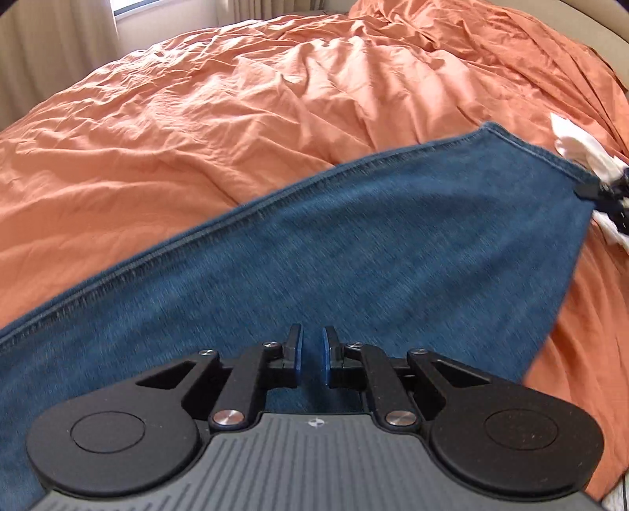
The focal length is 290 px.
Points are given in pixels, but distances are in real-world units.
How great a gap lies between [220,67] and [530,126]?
50.4cm

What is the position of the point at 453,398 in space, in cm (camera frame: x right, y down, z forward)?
(3.5, 3.5, 6.3)

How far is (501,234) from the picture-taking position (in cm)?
19.9

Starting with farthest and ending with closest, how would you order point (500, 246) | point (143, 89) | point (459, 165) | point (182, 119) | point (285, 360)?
point (143, 89)
point (182, 119)
point (459, 165)
point (500, 246)
point (285, 360)

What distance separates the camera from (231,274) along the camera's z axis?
0.593 feet

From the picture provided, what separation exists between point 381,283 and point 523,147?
27.0 centimetres

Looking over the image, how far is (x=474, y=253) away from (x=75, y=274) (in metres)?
0.31

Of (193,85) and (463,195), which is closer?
(463,195)

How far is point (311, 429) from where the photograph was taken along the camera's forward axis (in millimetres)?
57

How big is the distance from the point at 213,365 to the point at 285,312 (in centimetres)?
8.4

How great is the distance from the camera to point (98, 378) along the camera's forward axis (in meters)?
0.14

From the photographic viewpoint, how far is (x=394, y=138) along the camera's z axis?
0.868 ft

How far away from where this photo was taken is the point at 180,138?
257mm

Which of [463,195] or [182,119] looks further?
[182,119]

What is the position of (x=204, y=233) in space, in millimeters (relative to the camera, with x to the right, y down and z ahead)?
(-77, -20, 192)

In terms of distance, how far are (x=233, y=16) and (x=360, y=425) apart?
1727mm

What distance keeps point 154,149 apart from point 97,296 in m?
0.17

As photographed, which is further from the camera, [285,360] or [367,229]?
[367,229]

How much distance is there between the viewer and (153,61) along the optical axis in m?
0.45

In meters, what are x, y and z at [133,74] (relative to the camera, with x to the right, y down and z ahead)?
(-0.380, -0.390, 0.427)

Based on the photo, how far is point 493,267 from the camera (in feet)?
0.60

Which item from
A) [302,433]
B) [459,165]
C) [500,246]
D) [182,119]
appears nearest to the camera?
[302,433]

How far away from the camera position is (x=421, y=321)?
0.538 ft
